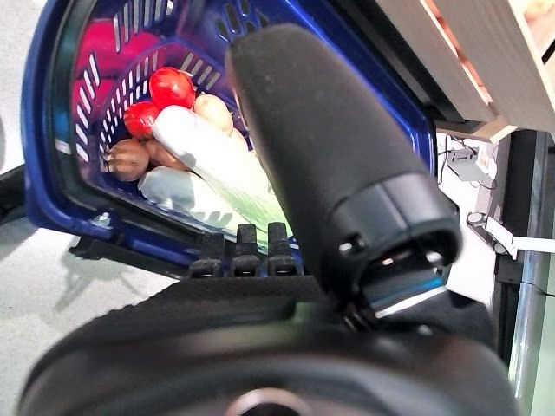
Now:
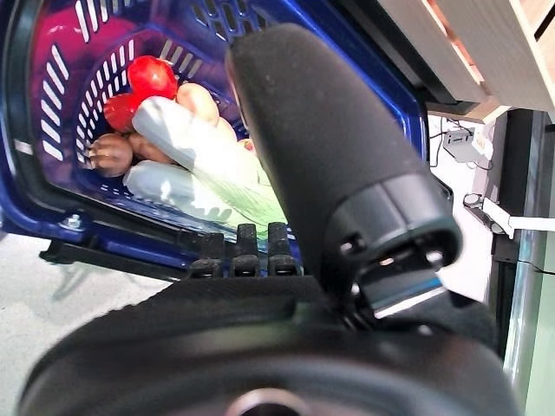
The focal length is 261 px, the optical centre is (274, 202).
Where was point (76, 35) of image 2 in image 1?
[110, 45]
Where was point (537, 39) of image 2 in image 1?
[544, 62]
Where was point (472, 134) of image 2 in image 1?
[476, 153]
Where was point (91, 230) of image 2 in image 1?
[118, 229]
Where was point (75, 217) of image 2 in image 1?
[106, 215]
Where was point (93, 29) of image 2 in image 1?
[124, 40]
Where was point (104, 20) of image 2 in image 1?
[135, 32]
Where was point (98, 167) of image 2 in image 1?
[115, 171]
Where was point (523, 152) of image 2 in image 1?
[526, 172]
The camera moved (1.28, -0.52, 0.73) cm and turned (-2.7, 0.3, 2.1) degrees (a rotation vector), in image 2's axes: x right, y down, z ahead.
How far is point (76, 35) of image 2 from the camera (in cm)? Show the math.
Same point in image 1: (110, 45)
Lens distortion: small
With the camera's turn undone = (110, 45) rotated by (2.7, -0.3, -2.1) degrees = (97, 34)
Parallax in x = 97 - 76 = 21 px
Pixels from centre = 97 - 274 = -177 px
Depth = (focal length × move right - pixels from centre × move ahead) / parallax = (261 × 1.28 - (-177) × 0.73) / 21 = (334.08 - (-129.21)) / 21 = 463.29 / 21 = 22.1 cm
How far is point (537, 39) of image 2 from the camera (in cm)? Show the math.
Same point in image 1: (544, 62)
Lens distortion: too large to triangulate
Depth by eye ≈ 27.1 cm
